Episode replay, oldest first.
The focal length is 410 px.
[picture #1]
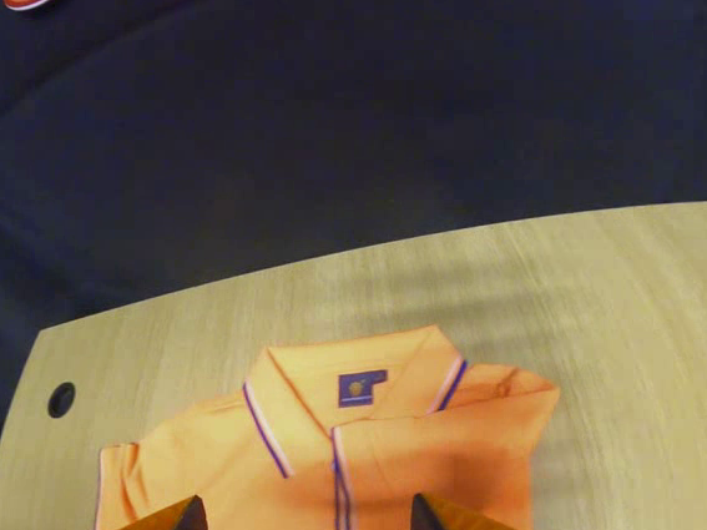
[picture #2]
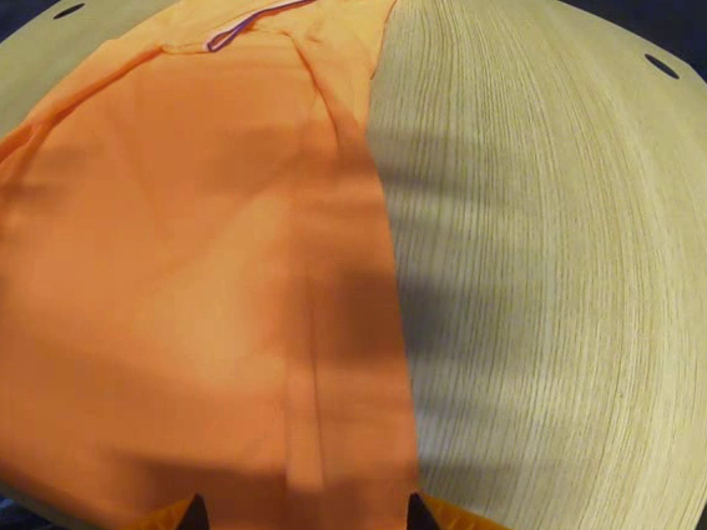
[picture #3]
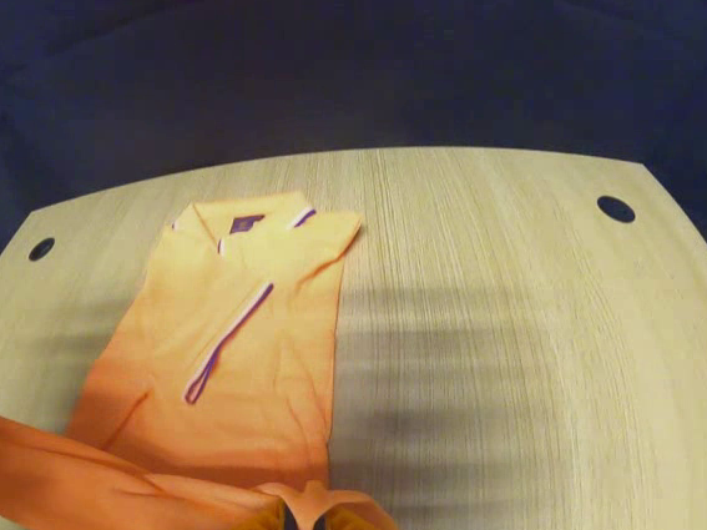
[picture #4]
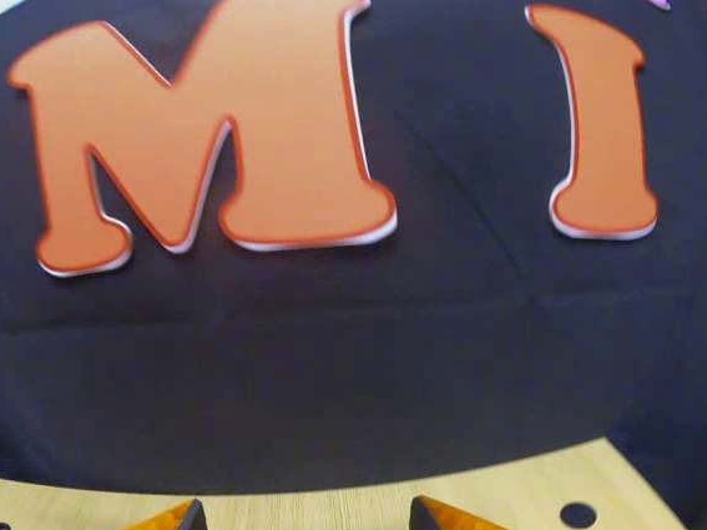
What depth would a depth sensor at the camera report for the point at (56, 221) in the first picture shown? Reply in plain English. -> In camera coordinates, the point at (56, 221) in the first picture shown has a depth of 13.1 inches.
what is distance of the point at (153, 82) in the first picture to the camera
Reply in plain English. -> From where the picture was taken, the point at (153, 82) in the first picture is about 9.4 inches away.
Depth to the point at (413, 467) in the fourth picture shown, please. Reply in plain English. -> By my estimate, the point at (413, 467) in the fourth picture shown is 18.6 inches from the camera.
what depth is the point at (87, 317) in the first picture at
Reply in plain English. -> In camera coordinates, the point at (87, 317) in the first picture has a depth of 19.2 inches.
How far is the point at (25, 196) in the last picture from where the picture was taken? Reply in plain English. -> The distance between the lens and the point at (25, 196) in the last picture is 11.8 inches.
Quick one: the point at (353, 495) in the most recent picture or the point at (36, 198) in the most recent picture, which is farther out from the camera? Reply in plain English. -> Between the point at (36, 198) in the most recent picture and the point at (353, 495) in the most recent picture, the object deeper in the scene is the point at (353, 495) in the most recent picture.
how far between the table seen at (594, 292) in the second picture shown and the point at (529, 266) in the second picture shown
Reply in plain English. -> From the table seen at (594, 292) in the second picture shown to the point at (529, 266) in the second picture shown it is 1.6 inches.
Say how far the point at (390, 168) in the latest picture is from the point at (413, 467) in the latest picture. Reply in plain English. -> distance from the point at (390, 168) in the latest picture to the point at (413, 467) in the latest picture is roughly 16.7 inches
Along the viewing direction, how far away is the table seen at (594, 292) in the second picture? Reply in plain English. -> From the lens, the table seen at (594, 292) in the second picture is about 7.2 inches away.
